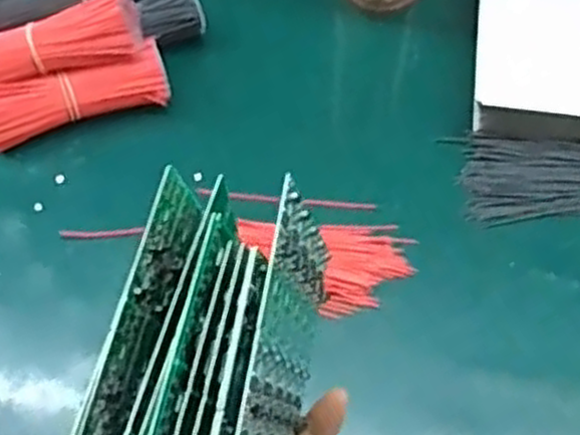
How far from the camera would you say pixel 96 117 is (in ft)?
1.77

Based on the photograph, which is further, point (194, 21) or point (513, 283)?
point (194, 21)

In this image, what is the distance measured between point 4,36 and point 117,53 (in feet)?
0.23

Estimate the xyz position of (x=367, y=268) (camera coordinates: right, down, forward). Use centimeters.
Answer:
(4.7, 3.1, 47.8)

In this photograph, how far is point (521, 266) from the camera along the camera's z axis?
0.48 meters

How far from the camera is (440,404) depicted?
0.45 metres

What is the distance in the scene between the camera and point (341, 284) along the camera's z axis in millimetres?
470

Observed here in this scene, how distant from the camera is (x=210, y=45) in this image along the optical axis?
0.60 meters

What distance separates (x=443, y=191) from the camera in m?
0.51

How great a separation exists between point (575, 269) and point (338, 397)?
0.23 metres

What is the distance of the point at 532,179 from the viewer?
506mm

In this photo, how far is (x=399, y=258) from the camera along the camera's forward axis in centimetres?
48.3

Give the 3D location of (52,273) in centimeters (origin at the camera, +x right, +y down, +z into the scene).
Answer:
(-14.2, 3.3, 48.6)

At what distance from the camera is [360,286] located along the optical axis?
0.47 metres

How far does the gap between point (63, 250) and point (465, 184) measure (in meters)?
0.26

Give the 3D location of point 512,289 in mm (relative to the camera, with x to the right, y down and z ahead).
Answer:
(134, 44, 474)

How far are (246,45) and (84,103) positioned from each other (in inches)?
5.51

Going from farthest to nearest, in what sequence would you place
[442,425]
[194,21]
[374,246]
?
1. [194,21]
2. [374,246]
3. [442,425]

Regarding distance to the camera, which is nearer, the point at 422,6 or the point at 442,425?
the point at 442,425

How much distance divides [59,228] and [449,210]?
0.24 meters

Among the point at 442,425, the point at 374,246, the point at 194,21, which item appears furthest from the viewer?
the point at 194,21

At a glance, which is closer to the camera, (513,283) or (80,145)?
(513,283)

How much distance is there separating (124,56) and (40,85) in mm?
56
